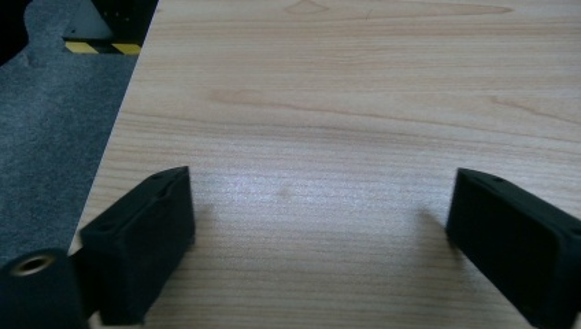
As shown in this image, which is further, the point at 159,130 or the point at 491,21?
the point at 491,21

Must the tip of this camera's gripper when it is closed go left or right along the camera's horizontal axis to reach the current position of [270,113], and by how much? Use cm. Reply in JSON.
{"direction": "left", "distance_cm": 1.8}

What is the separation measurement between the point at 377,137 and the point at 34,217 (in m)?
0.92

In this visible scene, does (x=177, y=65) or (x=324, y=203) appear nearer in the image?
(x=324, y=203)

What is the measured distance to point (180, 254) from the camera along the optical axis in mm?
79

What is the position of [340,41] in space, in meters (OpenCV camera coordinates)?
(0.024, -0.057, 0.139)

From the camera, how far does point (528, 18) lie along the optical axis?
14.5cm

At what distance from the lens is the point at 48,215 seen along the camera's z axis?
2.397 ft

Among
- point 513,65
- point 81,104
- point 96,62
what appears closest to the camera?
point 513,65

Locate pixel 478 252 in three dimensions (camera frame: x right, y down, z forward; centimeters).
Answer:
(4.9, 2.3, 7.7)

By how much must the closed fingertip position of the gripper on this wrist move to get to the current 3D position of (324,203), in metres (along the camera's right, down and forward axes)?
(0.002, 0.007, -0.008)

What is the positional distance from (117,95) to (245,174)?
0.95 m

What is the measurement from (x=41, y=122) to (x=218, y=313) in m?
1.04

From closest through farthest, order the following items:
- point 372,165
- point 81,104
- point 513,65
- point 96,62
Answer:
point 372,165
point 513,65
point 81,104
point 96,62

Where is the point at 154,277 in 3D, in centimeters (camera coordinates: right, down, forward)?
(-3.1, 2.6, 6.8)

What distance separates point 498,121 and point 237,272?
0.12 metres

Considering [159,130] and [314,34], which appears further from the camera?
[314,34]

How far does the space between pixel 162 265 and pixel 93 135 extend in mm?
926

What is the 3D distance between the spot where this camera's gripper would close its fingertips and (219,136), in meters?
0.04

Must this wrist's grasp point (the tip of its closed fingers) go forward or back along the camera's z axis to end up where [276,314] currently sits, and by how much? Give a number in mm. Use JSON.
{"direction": "back", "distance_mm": 24}

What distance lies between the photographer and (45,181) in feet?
2.53

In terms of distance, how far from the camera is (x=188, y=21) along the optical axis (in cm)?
14.6

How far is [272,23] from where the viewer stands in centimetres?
14.4

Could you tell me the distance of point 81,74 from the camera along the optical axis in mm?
930

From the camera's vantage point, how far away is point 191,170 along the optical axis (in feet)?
0.36

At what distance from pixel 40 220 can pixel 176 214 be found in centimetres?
88.3

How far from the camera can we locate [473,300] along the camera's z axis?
0.09 meters
